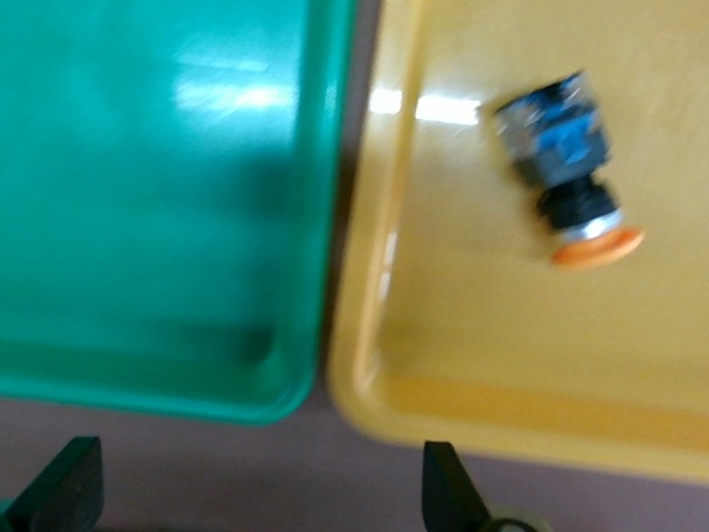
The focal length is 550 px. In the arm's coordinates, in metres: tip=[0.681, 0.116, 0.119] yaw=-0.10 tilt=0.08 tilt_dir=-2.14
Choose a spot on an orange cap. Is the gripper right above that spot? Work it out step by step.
Orange cap: pixel (599, 248)
Going straight down, the gripper lands at: (286, 339)
Gap right in the image ≈ 0.137 m
Gap up in the image ≈ 0.048 m
Image right, in the arm's axes = (cos(yaw), sin(yaw)) = (cos(-0.10), sin(-0.10)) = (0.995, -0.100)
Image up, in the arm's axes = (-sin(yaw), cos(yaw)) = (0.100, 0.995)
Move = gap right · image right + gap up · image up = 0.137 · (0.995, -0.100) + 0.048 · (0.100, 0.995) = (0.141, 0.034) m
New position = tip + move = (0.681, 0.116) + (0.141, 0.034) = (0.822, 0.150) m
Length of the move = √(0.141² + 0.034²) = 0.145 m
Lined up (within 0.02 m)? 0.145 ≥ 0.02, so no
